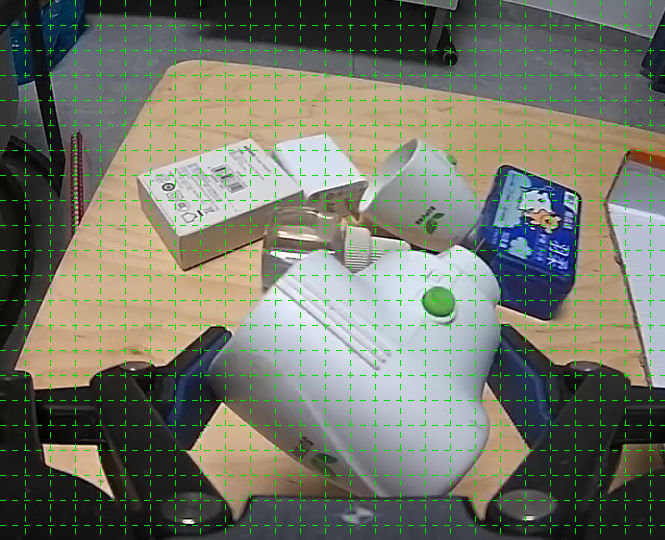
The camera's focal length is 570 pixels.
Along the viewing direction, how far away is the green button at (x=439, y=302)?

Around 121 mm

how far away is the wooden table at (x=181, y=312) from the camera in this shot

Around 272 mm

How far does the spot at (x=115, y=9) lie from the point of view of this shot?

Around 1290 mm

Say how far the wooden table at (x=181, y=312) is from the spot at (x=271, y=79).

Around 234 mm

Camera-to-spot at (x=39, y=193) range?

Around 821 mm

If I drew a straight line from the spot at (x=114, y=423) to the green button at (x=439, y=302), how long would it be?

Around 70 mm

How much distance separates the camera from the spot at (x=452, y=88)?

Around 1222 mm

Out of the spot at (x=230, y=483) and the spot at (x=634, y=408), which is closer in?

The spot at (x=634, y=408)

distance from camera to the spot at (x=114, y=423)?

Around 84 mm

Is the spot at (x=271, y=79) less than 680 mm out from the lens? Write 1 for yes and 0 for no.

1

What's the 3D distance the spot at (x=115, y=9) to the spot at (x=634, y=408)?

Around 1516 mm

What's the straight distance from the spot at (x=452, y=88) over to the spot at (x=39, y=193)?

Around 892 mm

